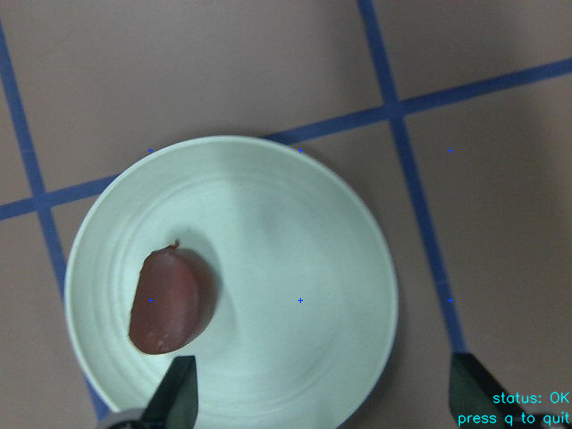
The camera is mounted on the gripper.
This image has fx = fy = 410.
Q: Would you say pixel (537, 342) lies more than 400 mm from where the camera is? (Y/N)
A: N
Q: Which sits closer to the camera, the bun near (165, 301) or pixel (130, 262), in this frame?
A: The bun near (165, 301)
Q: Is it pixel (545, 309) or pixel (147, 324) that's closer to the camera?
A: Pixel (147, 324)
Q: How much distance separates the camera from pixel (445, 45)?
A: Roughly 265 mm
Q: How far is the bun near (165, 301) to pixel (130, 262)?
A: Roughly 53 mm
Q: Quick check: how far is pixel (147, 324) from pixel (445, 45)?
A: Roughly 251 mm
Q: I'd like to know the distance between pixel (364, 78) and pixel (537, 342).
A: Roughly 207 mm
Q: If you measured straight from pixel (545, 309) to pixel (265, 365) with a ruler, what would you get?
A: Roughly 187 mm
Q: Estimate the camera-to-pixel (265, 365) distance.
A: Roughly 272 mm
